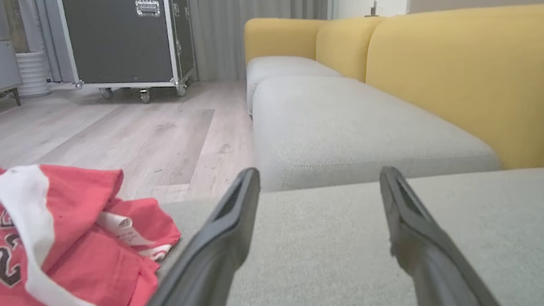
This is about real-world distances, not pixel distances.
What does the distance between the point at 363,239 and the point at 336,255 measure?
3.9cm

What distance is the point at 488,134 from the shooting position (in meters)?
0.735

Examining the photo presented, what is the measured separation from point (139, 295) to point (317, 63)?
6.872ft

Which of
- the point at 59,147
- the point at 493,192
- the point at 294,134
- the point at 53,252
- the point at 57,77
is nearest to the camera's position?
the point at 53,252

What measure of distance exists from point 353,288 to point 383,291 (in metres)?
0.025

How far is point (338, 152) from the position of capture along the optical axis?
63.6 centimetres

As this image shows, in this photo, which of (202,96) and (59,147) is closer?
(59,147)

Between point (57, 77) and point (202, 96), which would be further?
point (57, 77)

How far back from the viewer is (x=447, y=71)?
2.978ft

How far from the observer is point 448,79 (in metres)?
0.907

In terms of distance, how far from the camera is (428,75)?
1016 millimetres

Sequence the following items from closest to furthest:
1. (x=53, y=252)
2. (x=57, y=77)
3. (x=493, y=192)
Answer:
(x=53, y=252)
(x=493, y=192)
(x=57, y=77)

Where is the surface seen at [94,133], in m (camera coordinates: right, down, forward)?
(-0.982, -0.109, 1.866)

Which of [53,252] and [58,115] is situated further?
[58,115]

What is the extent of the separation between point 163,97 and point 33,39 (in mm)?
1516

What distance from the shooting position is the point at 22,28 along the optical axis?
269.6 cm

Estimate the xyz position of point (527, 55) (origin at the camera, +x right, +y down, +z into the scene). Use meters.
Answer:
(0.585, -0.226, 0.617)

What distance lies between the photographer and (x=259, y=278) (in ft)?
0.888

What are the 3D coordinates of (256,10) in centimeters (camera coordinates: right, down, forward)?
(-15.3, -153.4, 335.0)

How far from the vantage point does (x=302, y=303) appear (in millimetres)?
242

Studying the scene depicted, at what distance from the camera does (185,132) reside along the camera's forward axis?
1.858m

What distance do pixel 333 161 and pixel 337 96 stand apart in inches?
19.23

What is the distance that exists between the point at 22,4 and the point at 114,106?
160.9cm
